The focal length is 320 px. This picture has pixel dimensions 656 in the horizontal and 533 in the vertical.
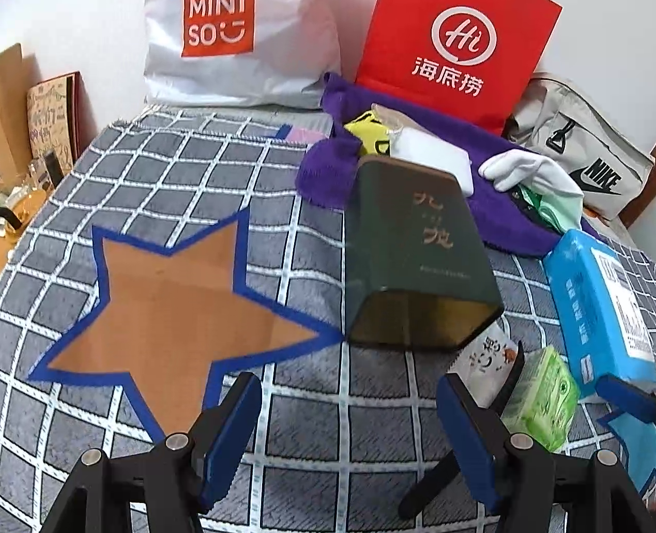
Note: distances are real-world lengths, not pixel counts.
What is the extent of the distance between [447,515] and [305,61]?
1.383 feet

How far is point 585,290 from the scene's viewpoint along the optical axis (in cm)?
20.6

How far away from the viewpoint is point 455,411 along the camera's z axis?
88mm

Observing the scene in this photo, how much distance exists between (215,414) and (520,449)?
88mm

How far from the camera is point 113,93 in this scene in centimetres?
45.8

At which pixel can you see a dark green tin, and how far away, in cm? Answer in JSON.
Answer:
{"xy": [416, 258], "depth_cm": 15.6}

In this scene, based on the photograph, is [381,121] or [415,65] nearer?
[381,121]

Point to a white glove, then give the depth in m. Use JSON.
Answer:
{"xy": [529, 172], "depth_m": 0.313}

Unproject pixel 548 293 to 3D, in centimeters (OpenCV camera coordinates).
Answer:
(21.3, 2.2, 25.5)

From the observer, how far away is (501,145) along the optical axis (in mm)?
388

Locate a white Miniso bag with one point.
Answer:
[230, 25]

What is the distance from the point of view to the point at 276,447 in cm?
14.0

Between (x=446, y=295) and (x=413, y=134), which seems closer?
(x=446, y=295)

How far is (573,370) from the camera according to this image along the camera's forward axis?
0.200 m

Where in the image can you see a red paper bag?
(458, 30)

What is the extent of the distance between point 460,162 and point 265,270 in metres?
0.208

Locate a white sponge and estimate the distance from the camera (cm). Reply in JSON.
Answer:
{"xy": [437, 151], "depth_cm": 26.5}

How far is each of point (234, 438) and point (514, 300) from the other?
247 mm

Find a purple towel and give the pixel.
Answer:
[503,206]

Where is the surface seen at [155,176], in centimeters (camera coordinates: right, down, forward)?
(-15.6, -8.4, 25.1)

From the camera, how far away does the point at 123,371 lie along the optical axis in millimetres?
146

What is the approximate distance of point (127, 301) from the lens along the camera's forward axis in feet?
0.568

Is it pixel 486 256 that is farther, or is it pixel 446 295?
pixel 486 256
